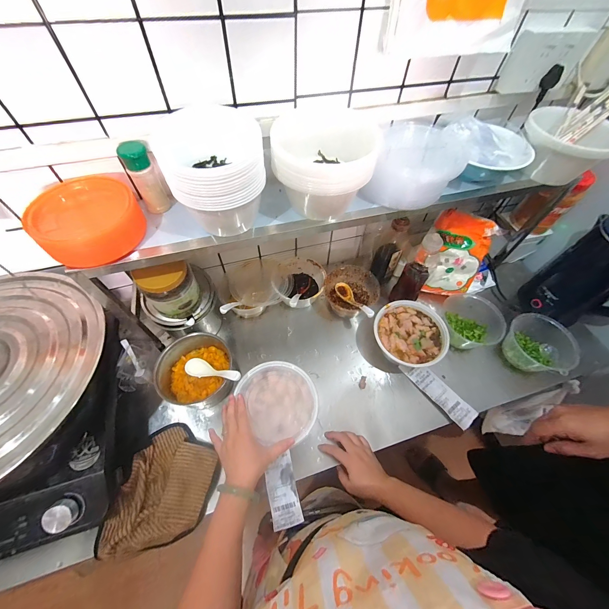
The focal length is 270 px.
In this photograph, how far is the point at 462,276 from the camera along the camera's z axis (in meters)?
0.74

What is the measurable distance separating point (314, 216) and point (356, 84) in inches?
9.05

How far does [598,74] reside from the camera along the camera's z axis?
1.887 ft

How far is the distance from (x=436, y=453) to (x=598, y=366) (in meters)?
0.78

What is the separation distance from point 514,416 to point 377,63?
1.09m

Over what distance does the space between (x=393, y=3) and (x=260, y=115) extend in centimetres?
23.8

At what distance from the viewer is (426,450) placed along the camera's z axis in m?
1.37

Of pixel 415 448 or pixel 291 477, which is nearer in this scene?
pixel 291 477

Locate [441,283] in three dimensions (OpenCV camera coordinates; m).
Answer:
(0.375, -0.057, 0.752)

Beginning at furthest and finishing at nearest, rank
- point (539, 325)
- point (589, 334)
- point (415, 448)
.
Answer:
point (415, 448)
point (589, 334)
point (539, 325)

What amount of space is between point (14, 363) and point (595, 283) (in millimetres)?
1283

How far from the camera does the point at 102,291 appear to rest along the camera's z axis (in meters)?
0.49

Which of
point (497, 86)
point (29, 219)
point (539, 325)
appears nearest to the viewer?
point (29, 219)

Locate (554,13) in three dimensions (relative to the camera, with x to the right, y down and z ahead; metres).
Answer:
(0.441, -0.512, 0.486)

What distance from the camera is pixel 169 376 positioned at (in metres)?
0.60

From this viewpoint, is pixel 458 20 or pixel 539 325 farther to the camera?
pixel 539 325

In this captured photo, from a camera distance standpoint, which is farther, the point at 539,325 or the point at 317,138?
the point at 539,325

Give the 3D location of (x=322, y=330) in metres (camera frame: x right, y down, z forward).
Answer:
(0.049, 0.069, 0.732)

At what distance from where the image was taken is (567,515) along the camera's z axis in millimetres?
724

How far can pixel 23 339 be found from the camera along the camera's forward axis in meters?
0.49

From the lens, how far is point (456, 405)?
0.63 meters

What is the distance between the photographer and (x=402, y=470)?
1.33 meters

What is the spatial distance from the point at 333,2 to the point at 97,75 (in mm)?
344
